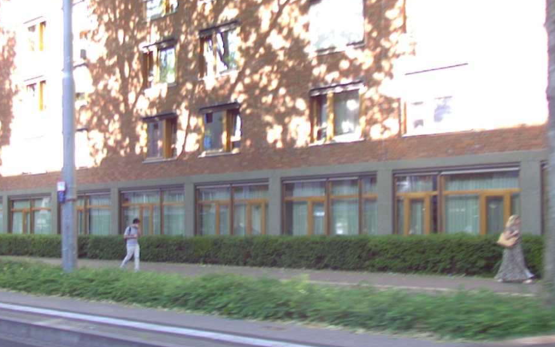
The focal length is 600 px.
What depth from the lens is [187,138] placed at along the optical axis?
24.4 metres

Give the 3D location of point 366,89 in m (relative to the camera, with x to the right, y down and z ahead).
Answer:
(2.83, -2.63, 20.43)

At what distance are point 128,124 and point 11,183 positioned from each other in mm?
9513

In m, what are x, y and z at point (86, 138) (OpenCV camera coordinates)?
(-9.08, -1.65, 27.89)

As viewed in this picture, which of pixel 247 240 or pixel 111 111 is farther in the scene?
pixel 111 111

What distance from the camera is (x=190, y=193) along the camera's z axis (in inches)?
949

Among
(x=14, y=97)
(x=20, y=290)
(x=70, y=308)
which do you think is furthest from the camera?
(x=14, y=97)

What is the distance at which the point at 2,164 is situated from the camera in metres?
31.5

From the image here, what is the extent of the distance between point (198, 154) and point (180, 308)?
15.6 metres

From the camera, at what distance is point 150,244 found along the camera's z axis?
74.2ft

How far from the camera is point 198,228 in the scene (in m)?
24.2

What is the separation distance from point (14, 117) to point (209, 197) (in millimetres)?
13947

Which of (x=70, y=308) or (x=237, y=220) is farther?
(x=237, y=220)

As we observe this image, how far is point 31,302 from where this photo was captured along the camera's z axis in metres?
9.66

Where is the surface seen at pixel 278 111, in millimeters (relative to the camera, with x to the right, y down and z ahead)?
(-23, -2150, 22101)

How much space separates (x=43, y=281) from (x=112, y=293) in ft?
6.77

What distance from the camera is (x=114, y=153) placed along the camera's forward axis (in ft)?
87.7

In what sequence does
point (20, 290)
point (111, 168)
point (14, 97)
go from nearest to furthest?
point (20, 290), point (111, 168), point (14, 97)

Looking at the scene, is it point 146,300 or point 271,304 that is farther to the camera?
point 146,300

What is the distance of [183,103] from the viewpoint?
80.8 feet

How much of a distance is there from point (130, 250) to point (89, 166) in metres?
9.98

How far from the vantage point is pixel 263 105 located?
2245 centimetres

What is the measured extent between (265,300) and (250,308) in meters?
0.23
